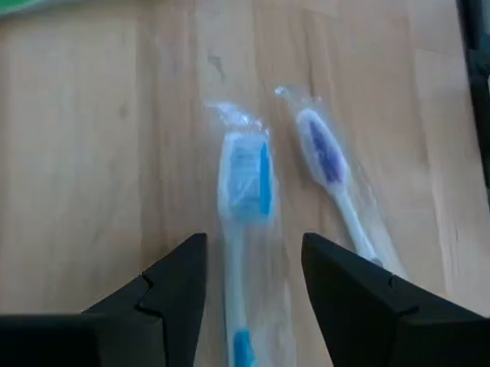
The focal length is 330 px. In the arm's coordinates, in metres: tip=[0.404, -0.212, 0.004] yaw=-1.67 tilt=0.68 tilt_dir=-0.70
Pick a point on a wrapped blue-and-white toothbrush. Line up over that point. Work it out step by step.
Wrapped blue-and-white toothbrush: pixel (244, 204)
Spot straight below the gripper: (245, 244)
Error right in the picture ≈ -0.001 m
Error up in the picture ≈ 0.014 m
Picture right, in the arm's axes = (cos(yaw), sin(yaw)) = (cos(-1.67), sin(-1.67)) = (-0.099, -0.995)
Picture up, in the arm's axes = (-sin(yaw), cos(yaw)) = (0.995, -0.099)
Move = error right * picture right + error up * picture up = -0.001 * (-0.099, -0.995) + 0.014 * (0.995, -0.099) = (0.014, 0.000) m
Target = tip + move = (0.404, -0.212) + (0.014, 0.000) = (0.418, -0.212) m
Distance to move = sqrt(0.014^2 + 0.000^2) = 0.014 m
Lined up before moving (within 0.02 m)? 0.014 < 0.02, so yes
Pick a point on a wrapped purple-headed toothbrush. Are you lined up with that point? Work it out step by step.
Wrapped purple-headed toothbrush: pixel (327, 162)
Spot straight below the gripper: (245, 244)
Error right in the picture ≈ 0.034 m
Error up in the picture ≈ 0.032 m
Picture right, in the arm's axes = (cos(yaw), sin(yaw)) = (cos(-1.67), sin(-1.67)) = (-0.099, -0.995)
Picture up, in the arm's axes = (-sin(yaw), cos(yaw)) = (0.995, -0.099)
Move = error right * picture right + error up * picture up = 0.034 * (-0.099, -0.995) + 0.032 * (0.995, -0.099) = (0.028, -0.037) m
Target = tip + move = (0.404, -0.212) + (0.028, -0.037) = (0.432, -0.249) m
Distance to move = sqrt(0.028^2 + (-0.037)^2) = 0.046 m
Lined up (within 0.02 m)? 0.046 >= 0.02, so no
